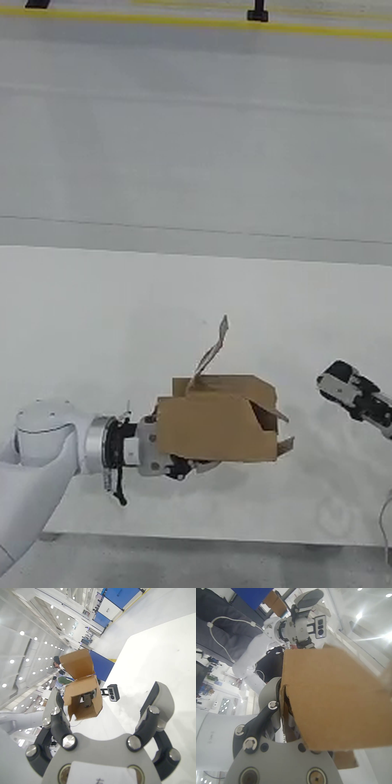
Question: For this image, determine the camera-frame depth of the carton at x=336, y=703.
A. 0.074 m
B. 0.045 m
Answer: A. 0.074 m

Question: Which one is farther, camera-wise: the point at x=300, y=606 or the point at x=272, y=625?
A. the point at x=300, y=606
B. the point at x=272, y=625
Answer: B. the point at x=272, y=625

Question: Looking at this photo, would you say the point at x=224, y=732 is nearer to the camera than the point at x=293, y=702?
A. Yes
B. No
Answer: B. No

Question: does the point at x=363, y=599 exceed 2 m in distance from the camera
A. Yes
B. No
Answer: A. Yes

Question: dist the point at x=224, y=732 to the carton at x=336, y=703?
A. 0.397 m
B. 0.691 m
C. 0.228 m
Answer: A. 0.397 m

